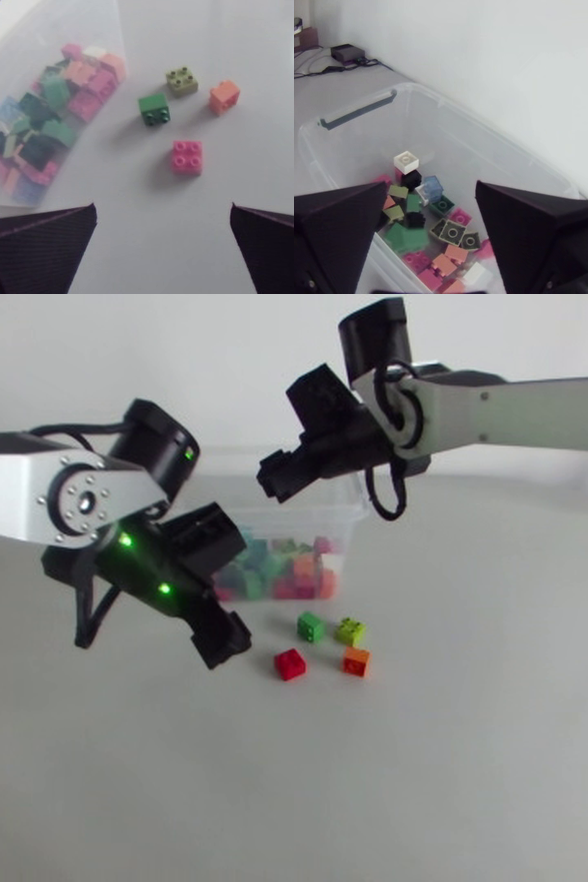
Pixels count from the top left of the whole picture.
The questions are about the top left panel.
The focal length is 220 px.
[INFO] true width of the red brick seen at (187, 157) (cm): 3.2
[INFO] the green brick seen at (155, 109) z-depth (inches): 9.3
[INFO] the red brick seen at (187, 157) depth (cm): 22.5
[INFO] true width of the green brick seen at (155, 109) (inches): 1.2
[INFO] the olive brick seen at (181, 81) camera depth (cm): 25.5
